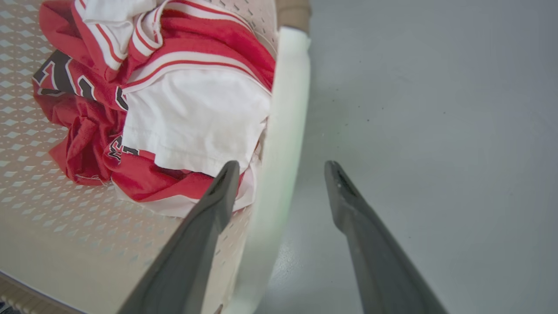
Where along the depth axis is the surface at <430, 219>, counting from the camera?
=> 9.6 inches.
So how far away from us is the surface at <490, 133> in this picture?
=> 8.6 inches.
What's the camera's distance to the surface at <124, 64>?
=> 7.7 inches.
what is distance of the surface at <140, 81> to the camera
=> 7.8 inches.
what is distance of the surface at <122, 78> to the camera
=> 7.8 inches.
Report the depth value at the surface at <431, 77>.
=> 8.5 inches.
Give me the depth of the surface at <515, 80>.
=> 8.1 inches.
